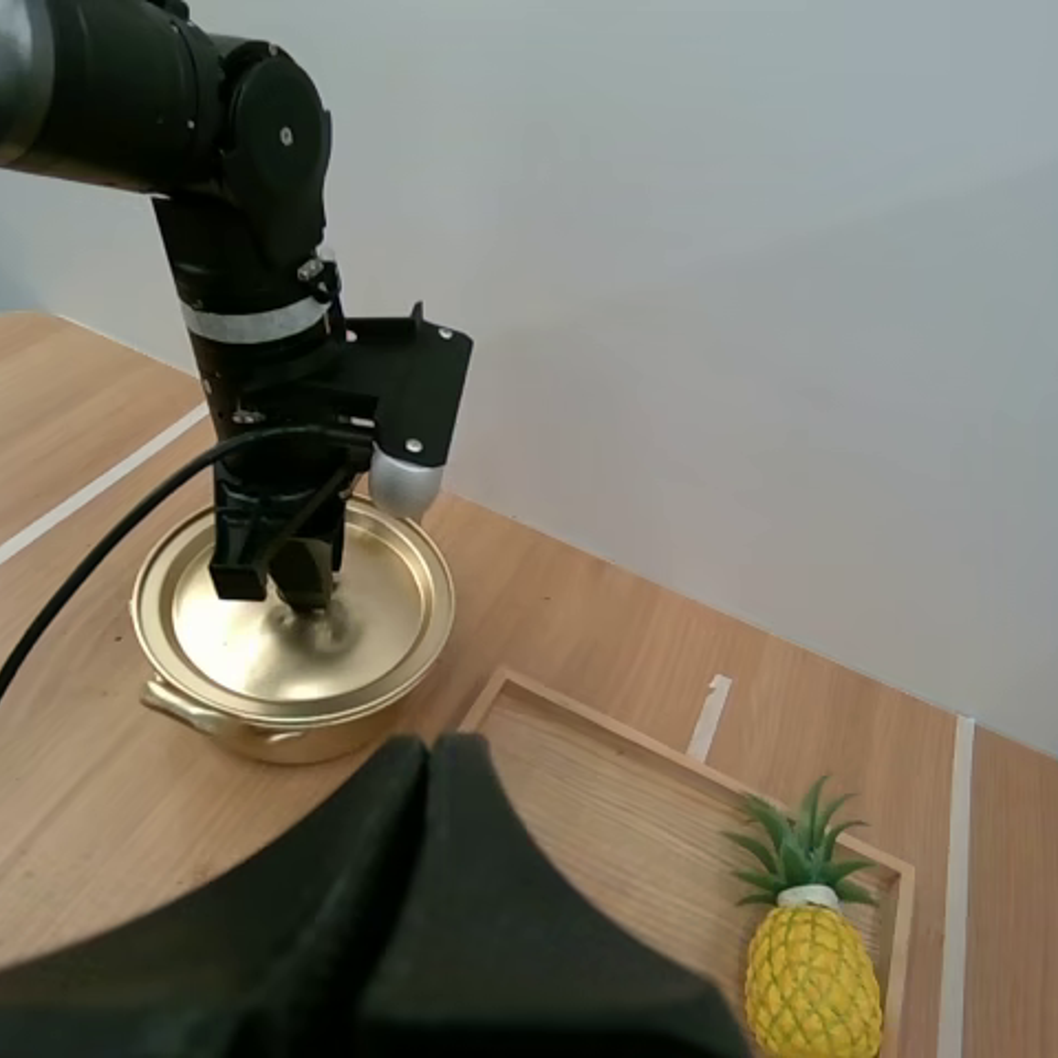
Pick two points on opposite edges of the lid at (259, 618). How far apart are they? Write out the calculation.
True size: about 16.5 cm
Opposite edges: (136, 628), (452, 604)
Size in pixels = sqrt((452 - 136)^2 + (628 - 604)^2) = 317 px
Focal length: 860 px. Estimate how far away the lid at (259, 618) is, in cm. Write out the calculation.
Distance from the camera = focal length * true size / size in pixels = 860 * 16.5 / 317 = 44.8 cm
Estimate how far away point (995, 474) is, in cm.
47.7
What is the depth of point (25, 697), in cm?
47.1
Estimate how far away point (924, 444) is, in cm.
48.3
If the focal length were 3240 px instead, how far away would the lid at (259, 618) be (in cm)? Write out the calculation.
Distance from the camera = focal length * true size / size in pixels = 3240 * 16.5 / 317 = 168.6 cm
